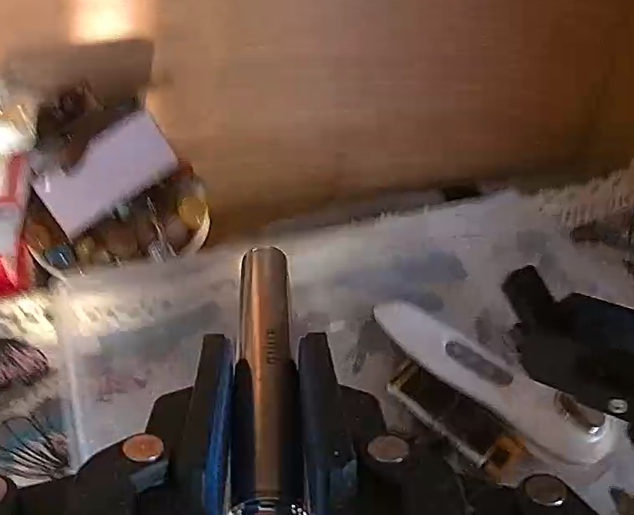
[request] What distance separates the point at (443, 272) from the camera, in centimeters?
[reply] 34.1
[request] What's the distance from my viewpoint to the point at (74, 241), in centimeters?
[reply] 24.8
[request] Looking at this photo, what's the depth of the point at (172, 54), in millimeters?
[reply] 285
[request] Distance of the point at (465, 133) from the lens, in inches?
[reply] 16.5
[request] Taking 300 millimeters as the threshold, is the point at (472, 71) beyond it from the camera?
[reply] Yes
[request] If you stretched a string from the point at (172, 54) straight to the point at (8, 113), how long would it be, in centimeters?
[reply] 11.7
